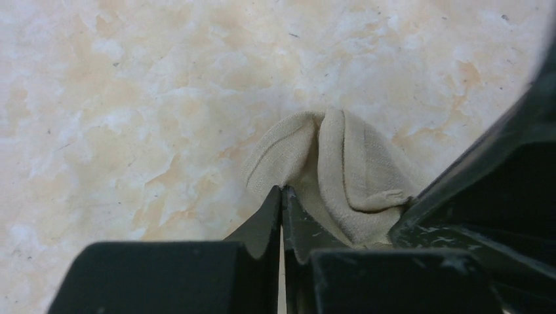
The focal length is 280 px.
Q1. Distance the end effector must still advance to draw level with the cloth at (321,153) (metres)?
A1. 0.016 m.

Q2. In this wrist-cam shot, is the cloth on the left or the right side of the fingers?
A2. Right.

